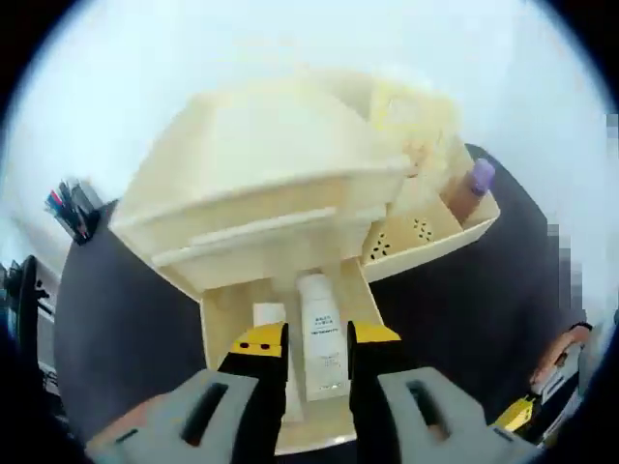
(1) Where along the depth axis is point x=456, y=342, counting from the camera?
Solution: 13 cm
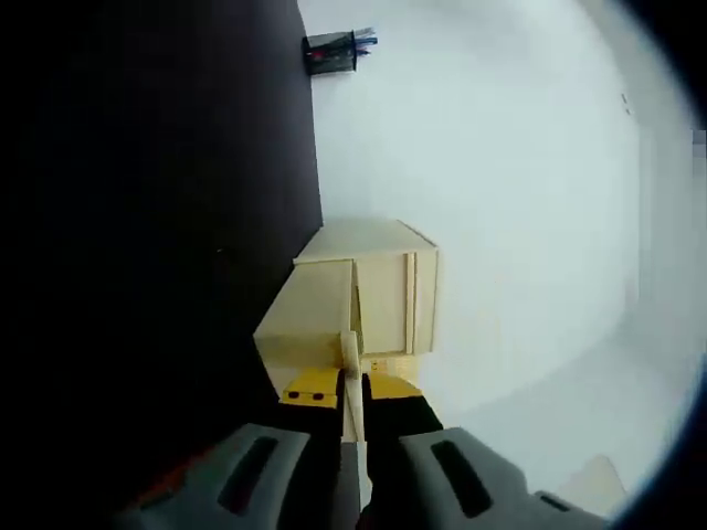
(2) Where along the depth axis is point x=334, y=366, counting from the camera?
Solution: 11 cm
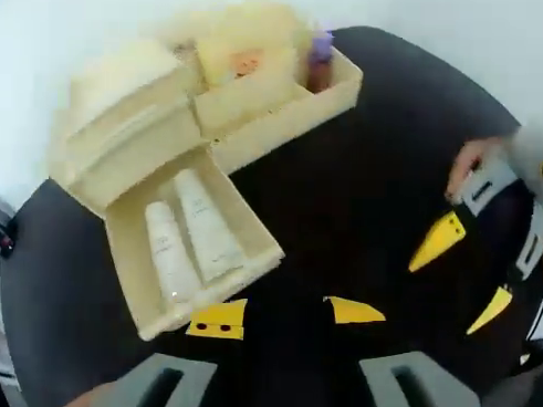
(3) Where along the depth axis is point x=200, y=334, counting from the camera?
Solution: 8 cm
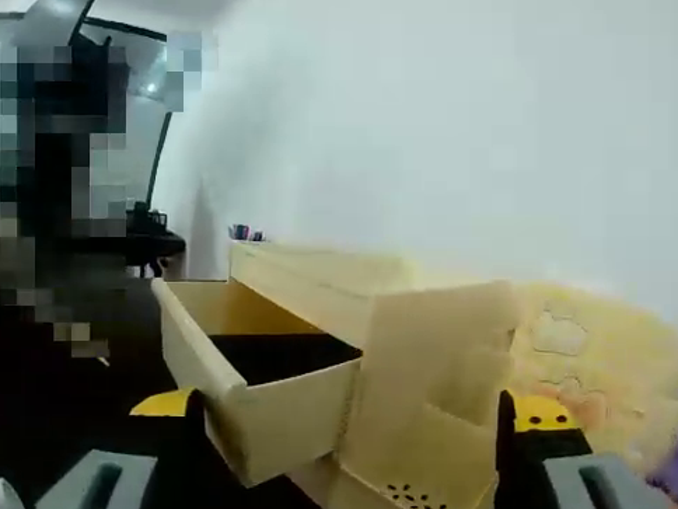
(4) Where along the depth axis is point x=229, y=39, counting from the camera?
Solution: 118 cm
